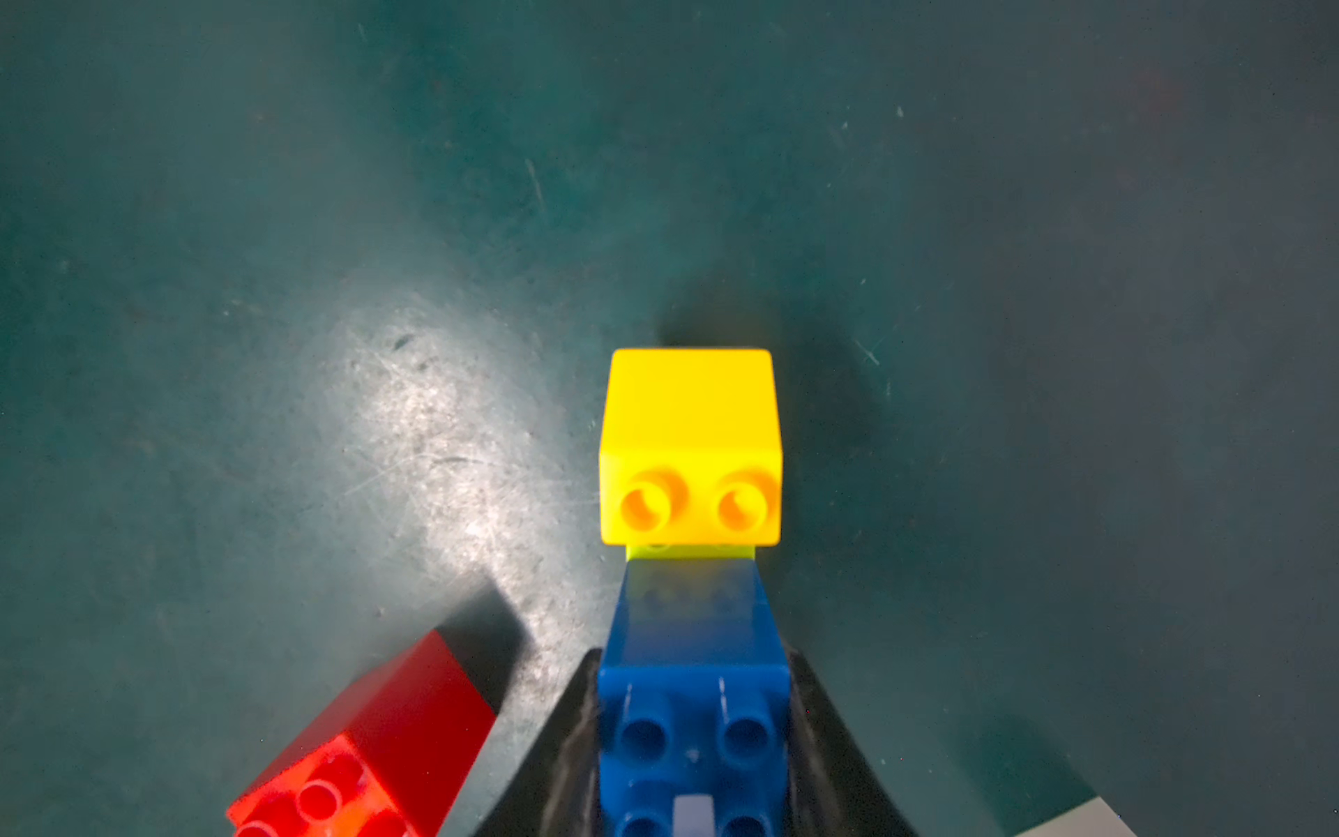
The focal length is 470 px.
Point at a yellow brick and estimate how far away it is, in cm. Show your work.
Pixel: (689, 414)
Edge pixels: (600, 453), (782, 453)
Size in the image = 782 - 600 = 182 px
Real size ≈ 3.6 cm
Depth = focal length × real size / size in the image = 470 × 3.6 / 182 = 9.3 cm
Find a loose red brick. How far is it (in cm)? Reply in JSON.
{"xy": [378, 755], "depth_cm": 10.4}
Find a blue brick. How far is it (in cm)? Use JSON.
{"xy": [693, 637], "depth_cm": 8.4}
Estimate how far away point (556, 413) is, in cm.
13.5
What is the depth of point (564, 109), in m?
0.13
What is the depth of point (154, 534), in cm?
13.5
